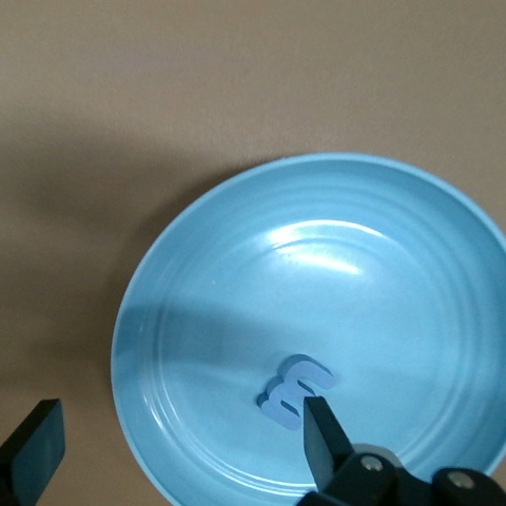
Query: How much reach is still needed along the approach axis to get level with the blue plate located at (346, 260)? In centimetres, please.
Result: 3.9
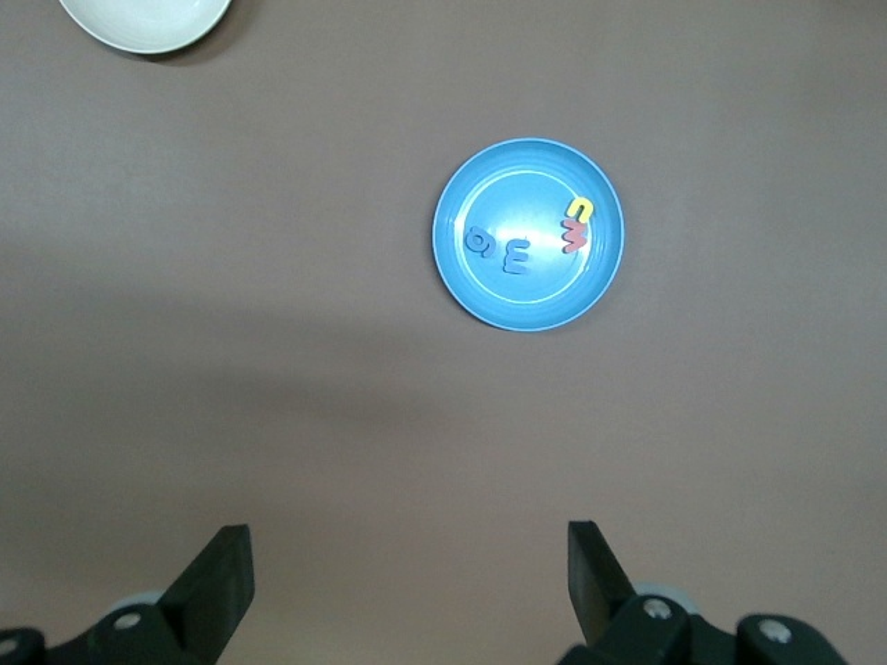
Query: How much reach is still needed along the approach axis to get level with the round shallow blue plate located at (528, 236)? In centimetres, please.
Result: 41.8
